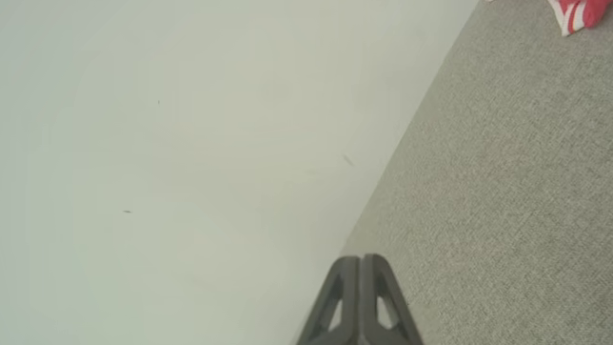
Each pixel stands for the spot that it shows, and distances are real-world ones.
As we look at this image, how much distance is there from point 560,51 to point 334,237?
44.8 centimetres

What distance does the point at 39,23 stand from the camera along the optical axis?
21.39 inches

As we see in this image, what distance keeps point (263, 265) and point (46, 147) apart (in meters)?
0.295

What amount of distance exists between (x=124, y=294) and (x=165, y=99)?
0.274 meters

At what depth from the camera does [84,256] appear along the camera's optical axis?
0.635m

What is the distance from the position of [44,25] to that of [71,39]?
0.027 metres

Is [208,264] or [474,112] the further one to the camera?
[208,264]

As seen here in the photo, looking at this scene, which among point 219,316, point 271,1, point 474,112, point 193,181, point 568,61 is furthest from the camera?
point 219,316

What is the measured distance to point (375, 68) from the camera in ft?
1.933

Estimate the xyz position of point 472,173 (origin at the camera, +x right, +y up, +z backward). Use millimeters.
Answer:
(110, 0, -305)

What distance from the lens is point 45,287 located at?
645 mm

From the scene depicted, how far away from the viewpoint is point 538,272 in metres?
0.200

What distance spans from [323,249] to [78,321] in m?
0.348

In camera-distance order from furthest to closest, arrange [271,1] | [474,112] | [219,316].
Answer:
[219,316] → [271,1] → [474,112]

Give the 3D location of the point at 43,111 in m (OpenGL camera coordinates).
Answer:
(-0.286, 0.062, -0.573)

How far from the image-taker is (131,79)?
579mm

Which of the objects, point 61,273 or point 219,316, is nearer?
point 61,273

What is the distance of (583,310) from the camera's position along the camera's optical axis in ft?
0.548

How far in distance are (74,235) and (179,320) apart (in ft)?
0.590

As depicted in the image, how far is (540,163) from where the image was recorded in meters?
0.236

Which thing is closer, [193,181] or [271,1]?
[271,1]

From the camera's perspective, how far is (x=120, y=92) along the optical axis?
1.899 feet

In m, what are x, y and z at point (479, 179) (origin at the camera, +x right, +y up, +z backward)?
(0.110, -0.003, -0.292)
